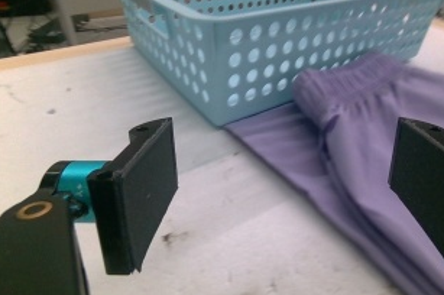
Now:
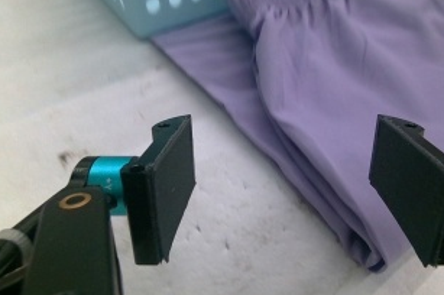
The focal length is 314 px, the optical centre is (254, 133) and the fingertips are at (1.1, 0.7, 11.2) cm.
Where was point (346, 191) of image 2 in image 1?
[441, 276]
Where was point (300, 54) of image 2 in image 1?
[366, 145]
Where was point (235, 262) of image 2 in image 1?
out of view
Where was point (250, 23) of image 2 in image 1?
[321, 118]
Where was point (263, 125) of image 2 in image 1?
[343, 210]
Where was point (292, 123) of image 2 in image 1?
[378, 211]
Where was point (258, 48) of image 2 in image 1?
[330, 139]
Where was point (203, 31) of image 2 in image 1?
[271, 120]
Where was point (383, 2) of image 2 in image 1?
[428, 98]
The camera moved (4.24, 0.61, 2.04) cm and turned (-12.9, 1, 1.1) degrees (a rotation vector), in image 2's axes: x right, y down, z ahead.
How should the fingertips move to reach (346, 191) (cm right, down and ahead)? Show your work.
In image 1: (441, 276)
Lens distortion: small
Without the rotation = (441, 276) rotated by (12.9, -1, -1.1) degrees = (423, 193)
Shift in x = 423 - 346 = 77 px
Pixels from centre = 423 - 254 = 169 px
Depth = (focal length * move right - pixels from centre * move ahead) / shift = (314 * 4.24 - 169 * 2.04) / 77 = (1331.36 - 344.76) / 77 = 986.6 / 77 = 12.8 cm
Right of the camera = (x - centre x) * depth / focal length = (346 - 254) * 12.8 / 314 = 3.8 cm
Down from the camera = (y - centre y) * depth / focal length = (191 - 133) * 12.8 / 314 = 2.4 cm
Offset = (right, down, depth) - fingertips = (3.8, 2.4, 12.8) - (1.1, 0.7, 11.2) = (2.7, 1.7, 1.6) cm
Between the fingers? no
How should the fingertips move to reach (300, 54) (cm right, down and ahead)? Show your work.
In image 1: (366, 145)
Lens distortion: small
Without the rotation = (366, 145) rotated by (12.9, -1, -1.1) degrees = (361, 72)
Shift in x = 361 - 300 = 61 px
Pixels from centre = 361 - 254 = 107 px
Depth = (focal length * move right - pixels from centre * move ahead) / shift = (314 * 4.24 - 107 * 2.04) / 61 = (1331.36 - 218.28) / 61 = 1113.08 / 61 = 18.2 cm
Right of the camera = (x - centre x) * depth / focal length = (300 - 254) * 18.2 / 314 = 2.7 cm
Down from the camera = (y - centre y) * depth / focal length = (54 - 133) * 18.2 / 314 = -4.6 cm
Offset = (right, down, depth) - fingertips = (2.7, -4.6, 18.2) - (1.1, 0.7, 11.2) = (1.6, -5.3, 7.0) cm
Between the fingers? no
